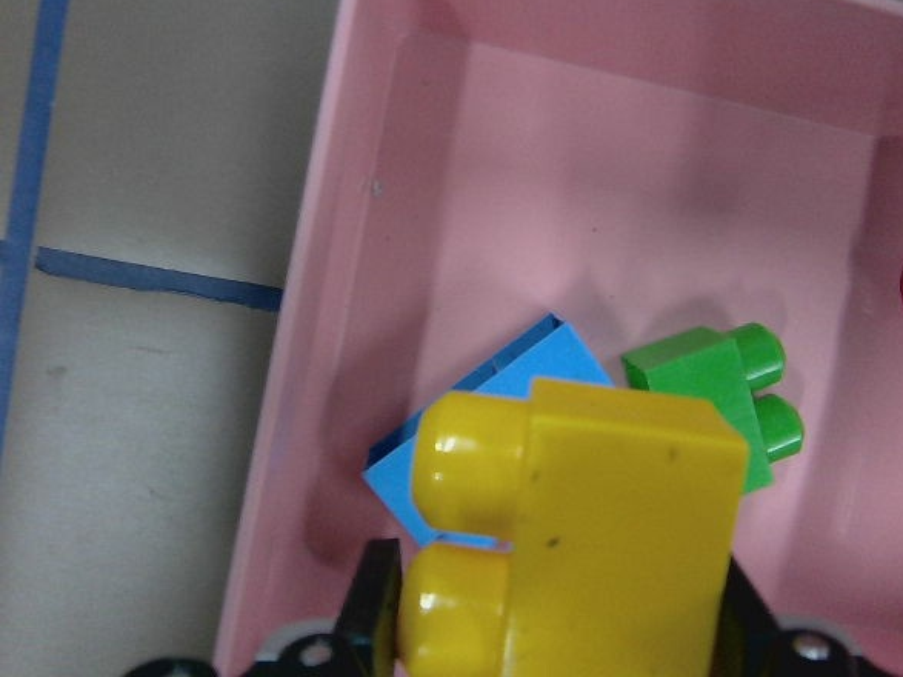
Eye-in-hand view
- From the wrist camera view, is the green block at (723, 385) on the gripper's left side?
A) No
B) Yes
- A)
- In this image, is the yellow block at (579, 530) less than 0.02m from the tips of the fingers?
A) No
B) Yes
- A)
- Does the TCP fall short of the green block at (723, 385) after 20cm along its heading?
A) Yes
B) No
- B)
